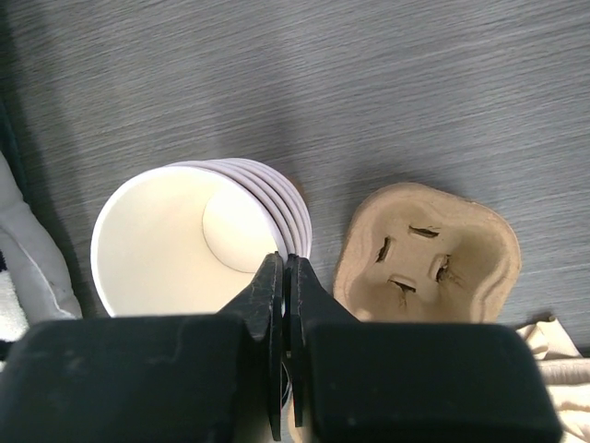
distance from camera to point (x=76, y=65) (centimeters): 30.3
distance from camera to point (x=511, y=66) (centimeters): 25.6
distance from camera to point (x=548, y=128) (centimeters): 25.9
